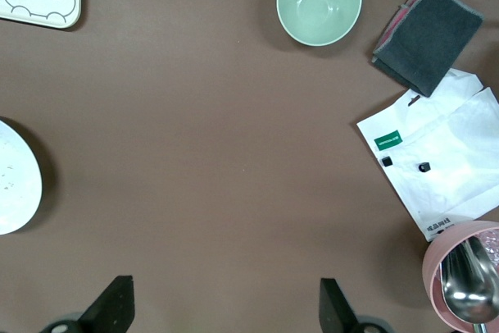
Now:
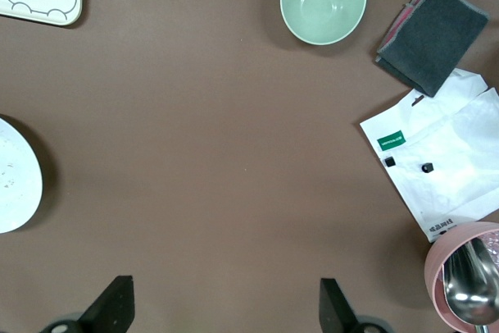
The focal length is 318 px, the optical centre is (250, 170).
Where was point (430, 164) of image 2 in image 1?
[427, 163]
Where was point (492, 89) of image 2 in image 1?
[488, 89]
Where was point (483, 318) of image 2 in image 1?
[481, 317]
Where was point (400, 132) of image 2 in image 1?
[396, 132]
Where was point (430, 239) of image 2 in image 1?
[428, 239]
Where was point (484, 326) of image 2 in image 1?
[482, 324]
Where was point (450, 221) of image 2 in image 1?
[447, 220]
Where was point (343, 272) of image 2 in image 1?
[343, 272]
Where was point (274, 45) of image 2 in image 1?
[271, 46]
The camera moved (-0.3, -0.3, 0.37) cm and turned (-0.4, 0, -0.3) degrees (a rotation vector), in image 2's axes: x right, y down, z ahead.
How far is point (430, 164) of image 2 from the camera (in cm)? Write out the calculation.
Same point in image 1: (427, 163)
Lens distortion: small
With the camera's turn undone = (427, 163) rotated by (0.4, 0, 0.3) degrees = (427, 162)
Shift in x = 427 - 430 = -3 px, too small to triangulate
Estimated depth ≈ 54.4 cm
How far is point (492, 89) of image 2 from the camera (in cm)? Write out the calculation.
Same point in image 1: (488, 89)
Lens distortion: small
With the camera's turn undone = (488, 89) rotated by (0.4, 0, 0.3) degrees = (489, 88)
Shift in x = 489 - 492 = -3 px, too small to triangulate
Estimated depth ≈ 51.2 cm
